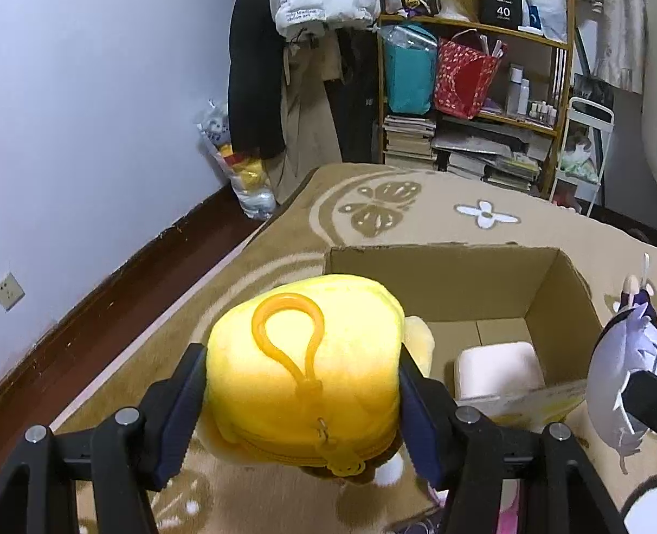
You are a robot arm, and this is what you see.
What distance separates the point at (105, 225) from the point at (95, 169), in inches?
Roughly 7.4 in.
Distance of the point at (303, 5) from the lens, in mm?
658 mm or so.
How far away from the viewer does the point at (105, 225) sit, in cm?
It's roughly 89.9 cm from the lens.
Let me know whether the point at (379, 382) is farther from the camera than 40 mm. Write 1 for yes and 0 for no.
1
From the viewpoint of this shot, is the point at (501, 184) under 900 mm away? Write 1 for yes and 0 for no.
0
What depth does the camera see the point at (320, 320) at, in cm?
Roughly 10.9 cm from the viewpoint.
